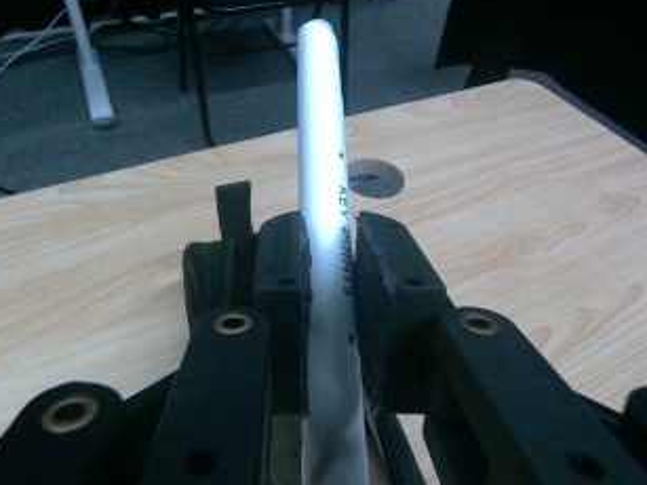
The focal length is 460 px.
lens-to-counter near x=578, y=228 distance: 0.358 meters
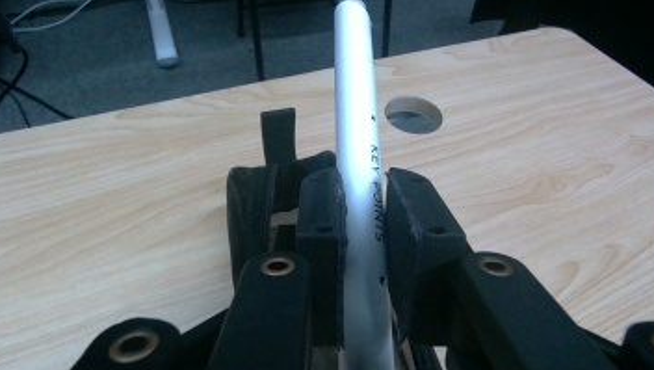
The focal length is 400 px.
lens-to-white pen near x=359, y=108 distance: 0.115 meters
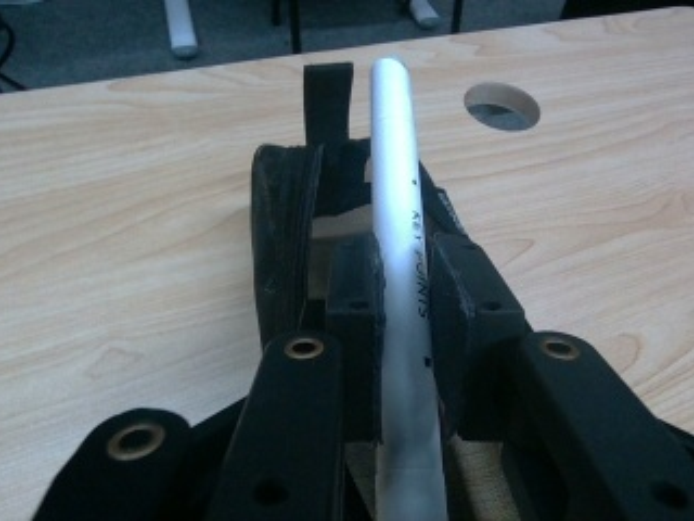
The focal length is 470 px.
lens-to-black pouch near x=283, y=233 distance: 0.159 meters
